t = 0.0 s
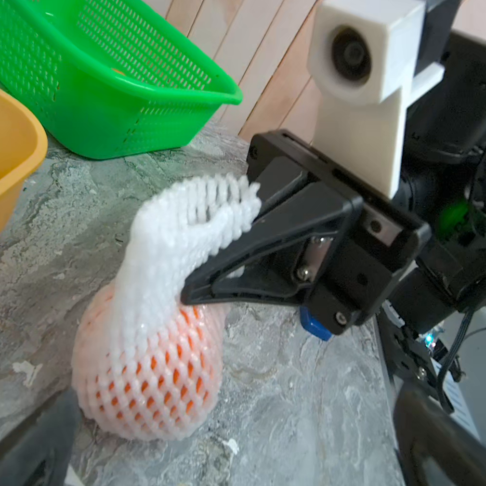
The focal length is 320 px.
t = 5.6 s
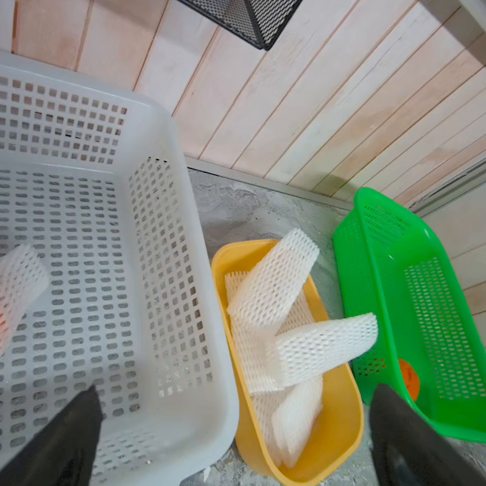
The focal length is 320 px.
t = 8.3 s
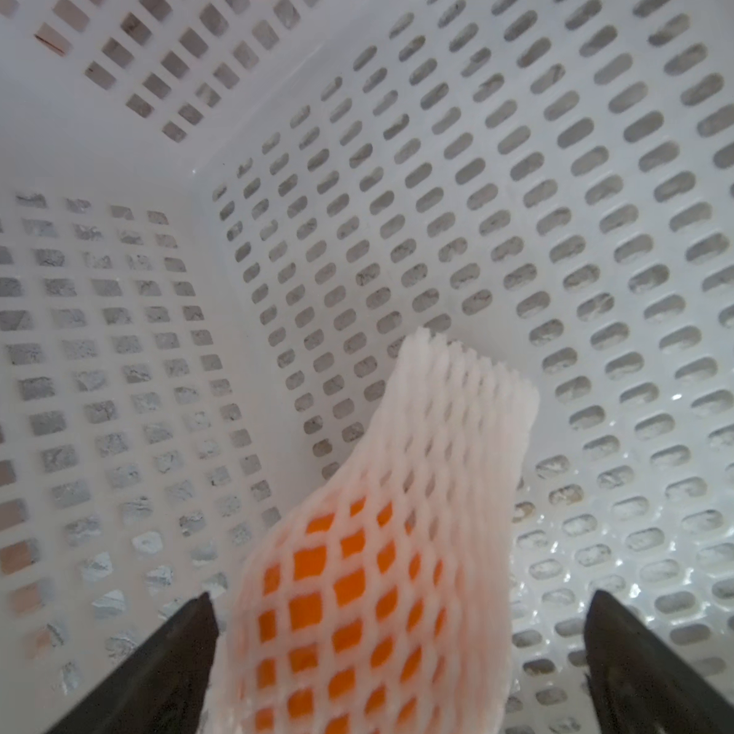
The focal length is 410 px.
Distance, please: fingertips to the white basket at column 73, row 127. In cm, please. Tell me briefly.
Around 18.1 centimetres to the white basket at column 73, row 127.
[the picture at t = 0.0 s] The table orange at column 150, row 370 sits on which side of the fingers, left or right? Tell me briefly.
Left.
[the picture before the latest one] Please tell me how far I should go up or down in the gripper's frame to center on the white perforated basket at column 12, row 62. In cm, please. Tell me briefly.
Estimate: 7.2 centimetres up.
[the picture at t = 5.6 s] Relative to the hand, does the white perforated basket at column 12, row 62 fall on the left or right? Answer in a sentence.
For the white perforated basket at column 12, row 62, it's left.
